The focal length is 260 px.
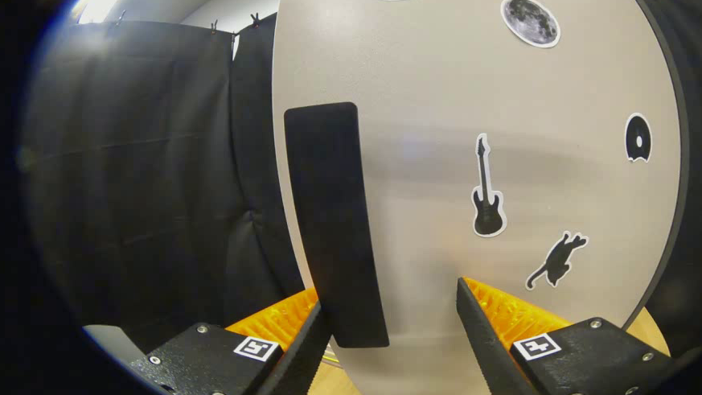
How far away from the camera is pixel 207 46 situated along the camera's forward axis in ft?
2.75

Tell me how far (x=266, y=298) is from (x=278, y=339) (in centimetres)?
102.3

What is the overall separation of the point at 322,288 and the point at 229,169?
0.96 m

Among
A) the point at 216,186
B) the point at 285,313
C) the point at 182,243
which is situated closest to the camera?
the point at 285,313

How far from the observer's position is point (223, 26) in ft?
3.04

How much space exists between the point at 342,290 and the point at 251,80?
105.8 cm

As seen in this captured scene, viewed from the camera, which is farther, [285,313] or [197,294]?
[197,294]

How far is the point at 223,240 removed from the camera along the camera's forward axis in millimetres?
901

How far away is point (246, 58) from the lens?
911mm

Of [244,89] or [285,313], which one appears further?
[244,89]

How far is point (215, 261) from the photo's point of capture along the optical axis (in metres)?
0.87

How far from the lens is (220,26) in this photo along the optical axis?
919 mm

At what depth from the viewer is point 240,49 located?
922 millimetres

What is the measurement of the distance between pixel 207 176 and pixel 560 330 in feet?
3.38

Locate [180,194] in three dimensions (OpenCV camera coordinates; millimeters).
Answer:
(-613, 4, 797)

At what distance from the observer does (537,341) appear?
6.1 cm

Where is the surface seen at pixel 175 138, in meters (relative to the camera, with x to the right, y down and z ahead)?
(-0.653, -0.217, 0.784)
